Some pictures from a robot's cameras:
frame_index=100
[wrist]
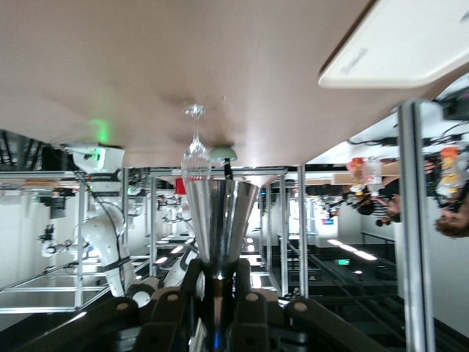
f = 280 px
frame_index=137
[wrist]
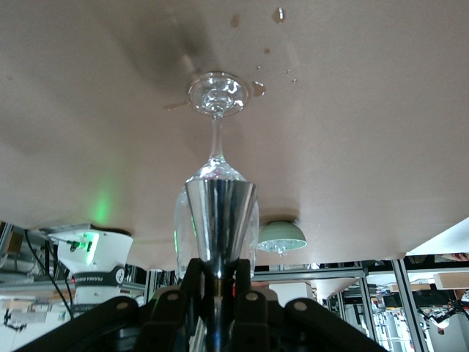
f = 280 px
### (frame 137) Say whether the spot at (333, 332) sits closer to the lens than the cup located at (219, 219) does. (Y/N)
Y

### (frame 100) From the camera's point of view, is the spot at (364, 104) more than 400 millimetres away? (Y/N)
Y

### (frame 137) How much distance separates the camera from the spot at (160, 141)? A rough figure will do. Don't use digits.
four hundred one millimetres

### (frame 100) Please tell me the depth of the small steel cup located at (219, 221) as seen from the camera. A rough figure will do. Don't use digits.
one hundred thirty-seven millimetres

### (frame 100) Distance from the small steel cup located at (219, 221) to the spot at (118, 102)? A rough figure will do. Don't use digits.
six hundred thirty-five millimetres

